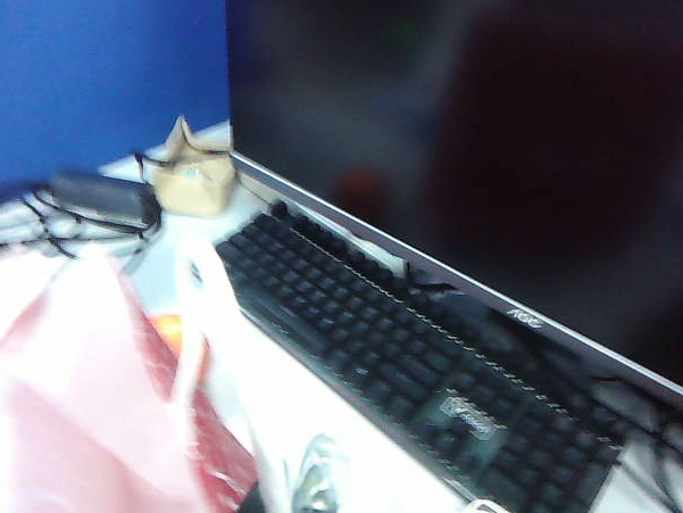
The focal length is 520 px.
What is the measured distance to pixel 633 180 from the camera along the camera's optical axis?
303mm

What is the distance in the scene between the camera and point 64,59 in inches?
23.17

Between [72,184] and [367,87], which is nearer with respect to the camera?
[367,87]

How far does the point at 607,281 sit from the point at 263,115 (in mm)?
303

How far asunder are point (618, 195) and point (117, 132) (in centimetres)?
61.2

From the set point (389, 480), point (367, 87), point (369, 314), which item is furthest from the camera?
point (369, 314)

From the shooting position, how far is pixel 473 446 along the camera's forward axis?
1.404 feet

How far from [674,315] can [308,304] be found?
30.9cm

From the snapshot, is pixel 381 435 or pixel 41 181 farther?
pixel 41 181

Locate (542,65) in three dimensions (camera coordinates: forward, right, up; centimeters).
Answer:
(29.8, 11.5, 10.9)

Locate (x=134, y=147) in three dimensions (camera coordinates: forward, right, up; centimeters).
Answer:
(72.2, -28.8, 15.2)

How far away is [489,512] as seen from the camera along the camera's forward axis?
39.6 centimetres

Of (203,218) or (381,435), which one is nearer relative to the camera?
(381,435)

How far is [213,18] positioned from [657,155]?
1.978 ft

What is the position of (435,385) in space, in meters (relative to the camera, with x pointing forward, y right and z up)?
(0.461, 0.084, -0.115)

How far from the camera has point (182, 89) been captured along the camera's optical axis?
72.8 cm

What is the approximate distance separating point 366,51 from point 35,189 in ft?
1.58

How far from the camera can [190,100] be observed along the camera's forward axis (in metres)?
0.75

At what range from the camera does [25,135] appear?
604 millimetres

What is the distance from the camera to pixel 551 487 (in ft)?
1.31

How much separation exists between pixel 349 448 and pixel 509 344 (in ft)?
0.58

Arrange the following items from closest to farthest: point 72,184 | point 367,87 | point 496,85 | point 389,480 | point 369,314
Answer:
point 496,85
point 367,87
point 389,480
point 369,314
point 72,184

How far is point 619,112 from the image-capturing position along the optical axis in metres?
0.29
